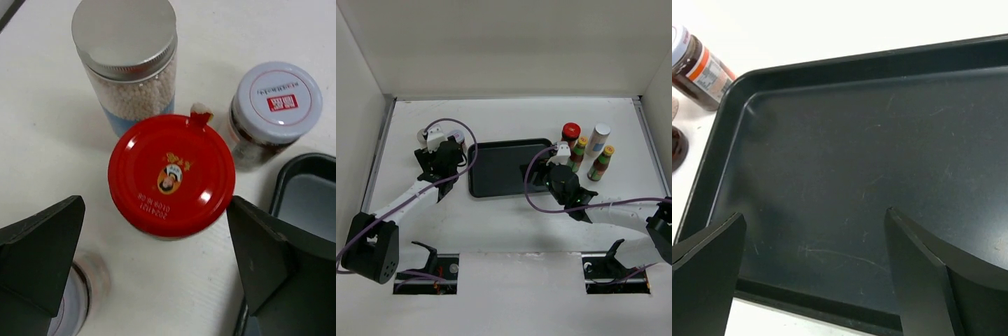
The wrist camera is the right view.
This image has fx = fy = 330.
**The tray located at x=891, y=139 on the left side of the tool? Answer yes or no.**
no

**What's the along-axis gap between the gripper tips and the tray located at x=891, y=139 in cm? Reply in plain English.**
Approximately 13.5 centimetres.

